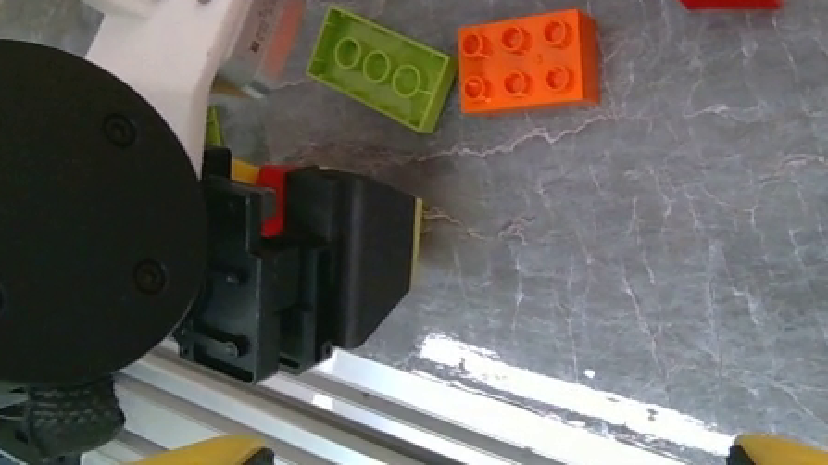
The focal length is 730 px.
the orange lego brick @ (526, 62) end-to-end length	51 mm
width (the orange lego brick @ (526, 62))	33 mm
true width of the slanted long green brick @ (399, 76)	31 mm
